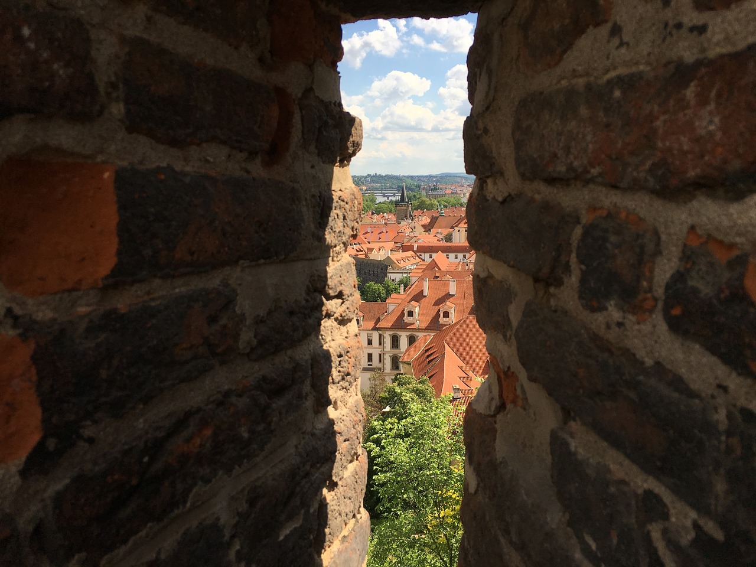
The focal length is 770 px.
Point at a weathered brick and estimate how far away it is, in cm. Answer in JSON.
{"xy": [124, 361], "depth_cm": 88.0}
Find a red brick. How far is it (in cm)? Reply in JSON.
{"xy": [194, 102], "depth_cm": 88.9}
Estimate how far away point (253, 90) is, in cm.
90.0
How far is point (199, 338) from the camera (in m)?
0.892
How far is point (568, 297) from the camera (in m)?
0.888
